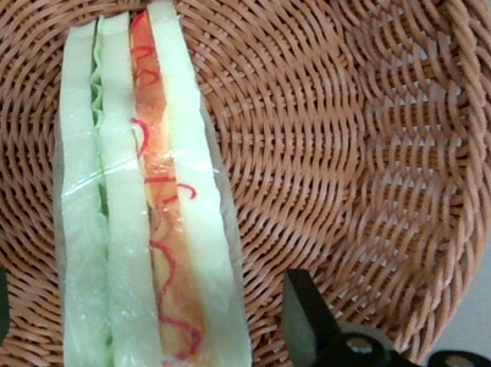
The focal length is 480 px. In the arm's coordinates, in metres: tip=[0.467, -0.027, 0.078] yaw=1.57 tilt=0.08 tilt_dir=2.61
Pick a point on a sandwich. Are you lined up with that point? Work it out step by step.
Sandwich: pixel (150, 233)
Spot straight below the gripper: (148, 279)
Offset right in the picture ≈ 0.001 m
Offset up in the picture ≈ 0.023 m
Picture right, in the arm's axes = (cos(yaw), sin(yaw)) = (cos(1.57), sin(1.57)) = (0.001, 1.000)
Picture up, in the arm's axes = (-sin(yaw), cos(yaw)) = (-1.000, 0.001)
Move = offset right × picture right + offset up × picture up = 0.001 × (0.001, 1.000) + 0.023 × (-1.000, 0.001) = (-0.023, 0.001) m
Target = tip + move = (0.467, -0.027) + (-0.023, 0.001) = (0.444, -0.026) m
Distance to move = √((-0.023)² + 0.001²) = 0.023 m
Lined up (within 0.02 m)? 0.023 ≥ 0.02, so no
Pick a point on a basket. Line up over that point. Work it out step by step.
Basket: pixel (376, 49)
Spot straight below the gripper: (148, 279)
Offset right in the picture ≈ 0.101 m
Offset up in the picture ≈ 0.081 m
Picture right, in the arm's axes = (cos(yaw), sin(yaw)) = (cos(1.57), sin(1.57)) = (0.001, 1.000)
Picture up, in the arm's axes = (-sin(yaw), cos(yaw)) = (-1.000, 0.001)
Move = offset right × picture right + offset up × picture up = 0.101 × (0.001, 1.000) + 0.081 × (-1.000, 0.001) = (-0.081, 0.101) m
Target = tip + move = (0.467, -0.027) + (-0.081, 0.101) = (0.386, 0.074) m
Distance to move = √((-0.081)² + 0.101²) = 0.129 m
Lined up before the move (within 0.02 m)? 0.129 ≥ 0.02, so no
